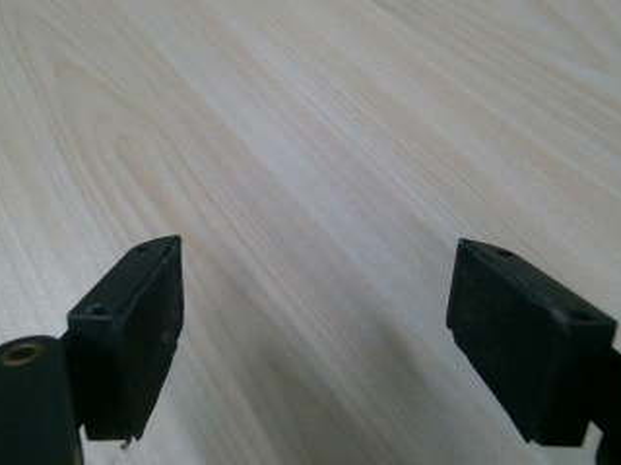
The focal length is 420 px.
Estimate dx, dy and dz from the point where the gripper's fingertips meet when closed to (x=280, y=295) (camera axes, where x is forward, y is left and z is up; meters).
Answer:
(0.021, 0.009, -0.014)

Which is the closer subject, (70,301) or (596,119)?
(70,301)

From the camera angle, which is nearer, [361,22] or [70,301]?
[70,301]

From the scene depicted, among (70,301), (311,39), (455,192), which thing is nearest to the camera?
(70,301)

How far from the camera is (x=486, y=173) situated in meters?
0.154

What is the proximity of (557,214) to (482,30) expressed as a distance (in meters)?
0.086

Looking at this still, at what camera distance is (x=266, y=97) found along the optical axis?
16.4cm

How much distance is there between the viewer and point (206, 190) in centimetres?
14.7

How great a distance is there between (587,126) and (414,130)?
2.48 inches

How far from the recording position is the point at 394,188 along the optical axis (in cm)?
15.0

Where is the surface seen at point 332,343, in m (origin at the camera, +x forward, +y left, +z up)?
(0.128, -0.006, -0.034)

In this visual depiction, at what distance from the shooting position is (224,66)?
0.170 metres

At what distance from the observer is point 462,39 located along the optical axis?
179 mm

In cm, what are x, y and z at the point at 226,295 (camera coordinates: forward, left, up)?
(13.3, 2.7, -2.0)

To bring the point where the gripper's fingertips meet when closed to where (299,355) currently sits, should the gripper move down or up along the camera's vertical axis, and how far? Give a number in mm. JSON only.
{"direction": "down", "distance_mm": 31}

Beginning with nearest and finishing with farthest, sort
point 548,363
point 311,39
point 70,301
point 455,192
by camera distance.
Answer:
point 548,363 < point 70,301 < point 455,192 < point 311,39

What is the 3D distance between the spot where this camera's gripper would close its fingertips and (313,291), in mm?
25

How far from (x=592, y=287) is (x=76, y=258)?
16.6 cm

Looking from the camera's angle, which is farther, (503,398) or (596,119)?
(596,119)

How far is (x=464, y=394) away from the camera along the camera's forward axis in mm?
124

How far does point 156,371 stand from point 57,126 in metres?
0.124

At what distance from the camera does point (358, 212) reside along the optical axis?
0.146m

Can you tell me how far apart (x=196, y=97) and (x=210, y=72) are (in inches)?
0.54

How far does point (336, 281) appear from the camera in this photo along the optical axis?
136 mm

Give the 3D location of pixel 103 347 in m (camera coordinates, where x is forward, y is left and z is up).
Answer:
(0.063, 0.032, -0.018)

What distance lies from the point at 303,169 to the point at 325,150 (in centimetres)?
1.1

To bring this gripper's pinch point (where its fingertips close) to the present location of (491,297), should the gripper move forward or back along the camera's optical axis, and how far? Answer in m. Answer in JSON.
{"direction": "back", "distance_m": 0.027}
